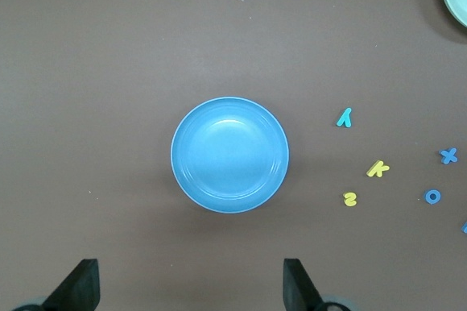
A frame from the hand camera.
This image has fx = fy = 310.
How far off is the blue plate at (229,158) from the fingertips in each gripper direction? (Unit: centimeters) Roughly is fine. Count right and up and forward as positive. 4, 1, 38
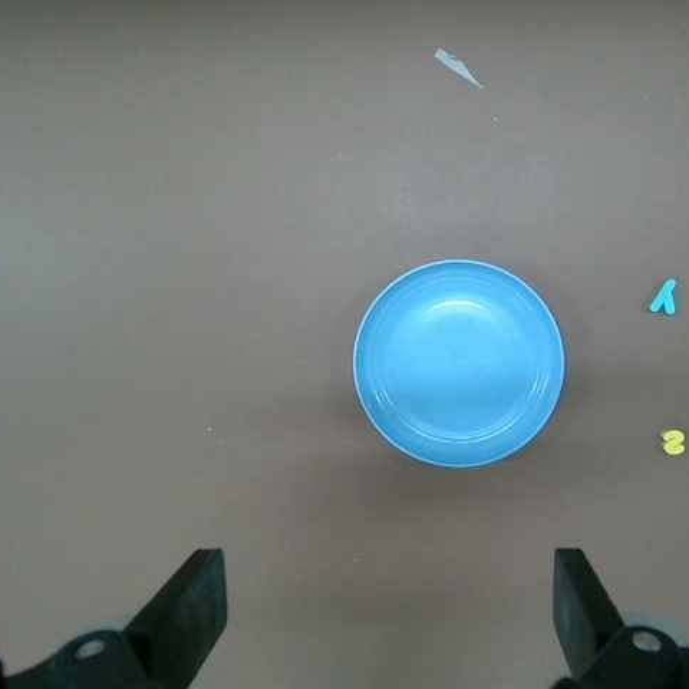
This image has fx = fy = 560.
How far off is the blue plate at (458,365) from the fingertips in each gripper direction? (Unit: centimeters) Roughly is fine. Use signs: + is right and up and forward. 4, 1, 38
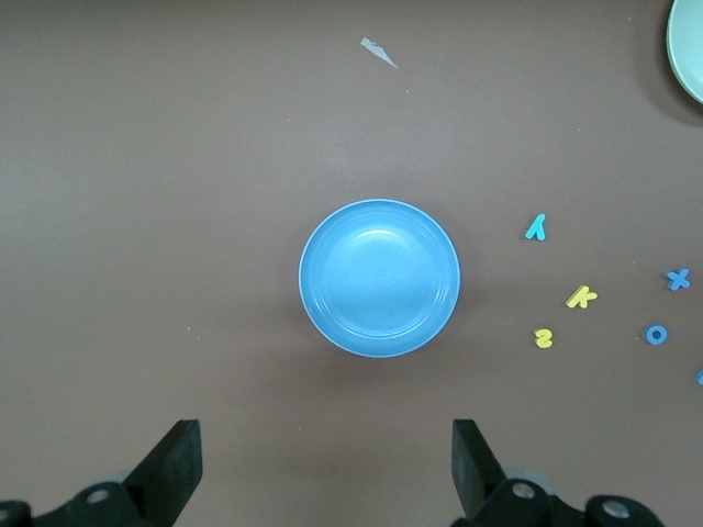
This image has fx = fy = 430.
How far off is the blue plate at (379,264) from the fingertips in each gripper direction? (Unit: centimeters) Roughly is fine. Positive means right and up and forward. 4, 3, 38
